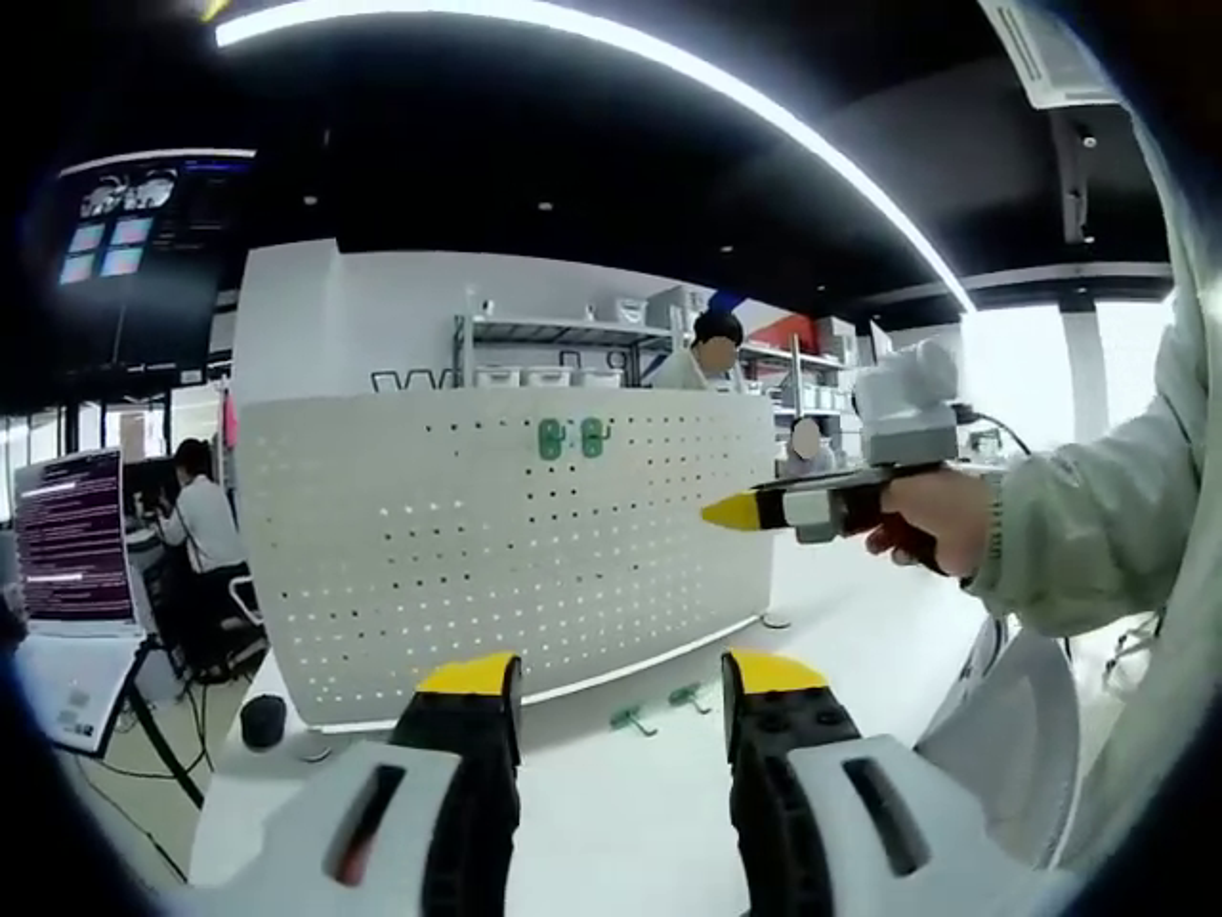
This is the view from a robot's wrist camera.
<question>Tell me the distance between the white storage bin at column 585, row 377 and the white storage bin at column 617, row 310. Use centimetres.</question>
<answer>62.6 centimetres</answer>
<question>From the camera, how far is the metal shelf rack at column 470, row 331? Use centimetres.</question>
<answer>210.8 centimetres</answer>
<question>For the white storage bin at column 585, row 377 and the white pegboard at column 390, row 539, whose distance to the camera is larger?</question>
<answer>the white storage bin</answer>
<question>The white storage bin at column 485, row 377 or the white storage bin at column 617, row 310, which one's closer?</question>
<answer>the white storage bin at column 485, row 377</answer>
